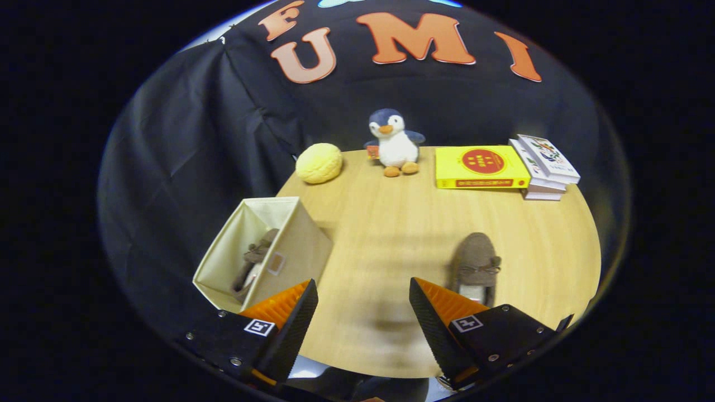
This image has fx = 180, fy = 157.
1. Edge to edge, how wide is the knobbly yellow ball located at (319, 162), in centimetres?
Approx. 15.6 centimetres.
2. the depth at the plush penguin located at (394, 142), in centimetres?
Approx. 48.4 centimetres.
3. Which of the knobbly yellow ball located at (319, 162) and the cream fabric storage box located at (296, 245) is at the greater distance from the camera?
The knobbly yellow ball.
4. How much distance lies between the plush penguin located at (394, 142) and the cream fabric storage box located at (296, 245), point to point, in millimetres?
Approx. 399 millimetres.
